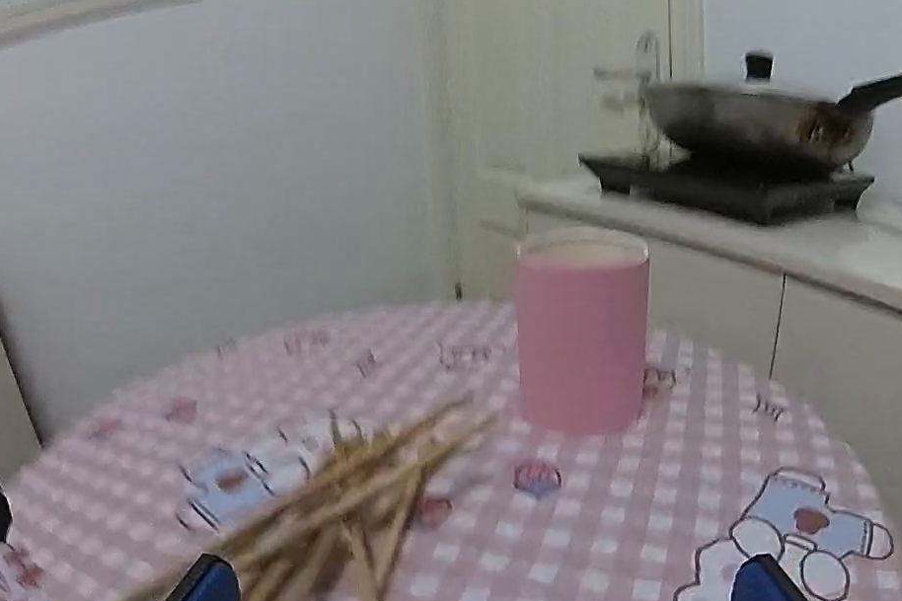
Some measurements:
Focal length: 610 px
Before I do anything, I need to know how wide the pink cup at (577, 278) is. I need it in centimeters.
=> Somewhere near 7.6 cm.
